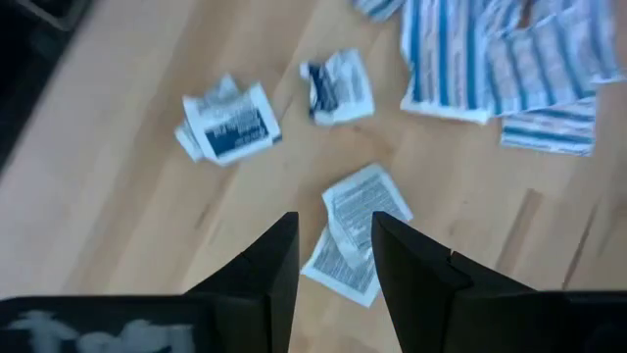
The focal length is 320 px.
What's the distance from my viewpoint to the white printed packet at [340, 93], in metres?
approximately 0.206 metres
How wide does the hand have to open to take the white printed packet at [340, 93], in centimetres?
approximately 4.0 centimetres
